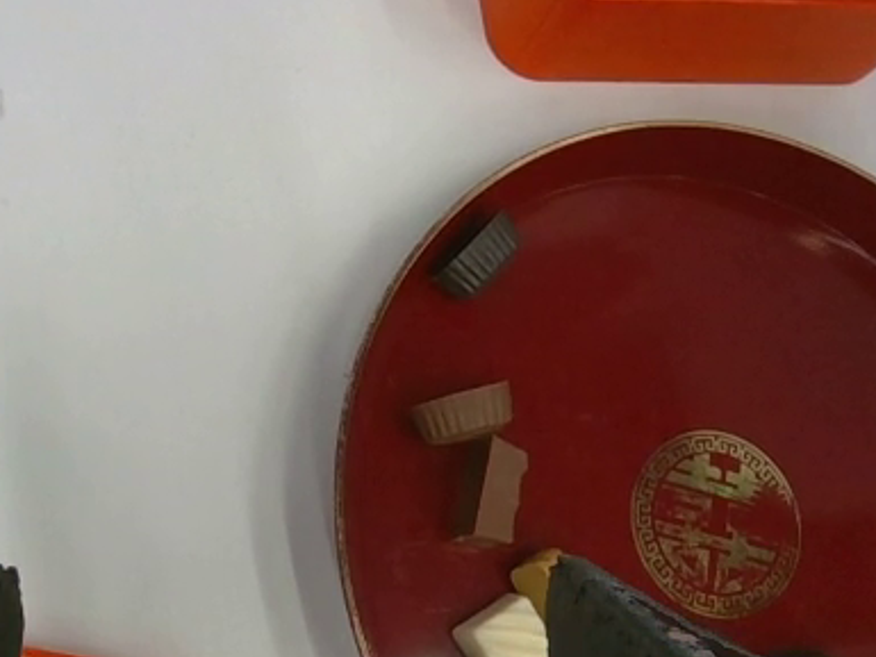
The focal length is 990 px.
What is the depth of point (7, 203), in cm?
34.0
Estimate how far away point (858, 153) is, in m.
0.416
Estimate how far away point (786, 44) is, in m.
0.387
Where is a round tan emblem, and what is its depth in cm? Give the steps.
Pixel: (715, 512)
Endpoints: (716, 433), (716, 617)
Size in the image = 617 − 433 = 184 px
Physical size ≈ 6.9 cm
Distance = focal length × physical size / size in the image = 990 × 6.9 / 184 = 37.1 cm
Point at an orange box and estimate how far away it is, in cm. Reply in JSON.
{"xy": [581, 23], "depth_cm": 36.3}
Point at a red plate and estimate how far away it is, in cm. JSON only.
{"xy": [736, 319], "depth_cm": 38.3}
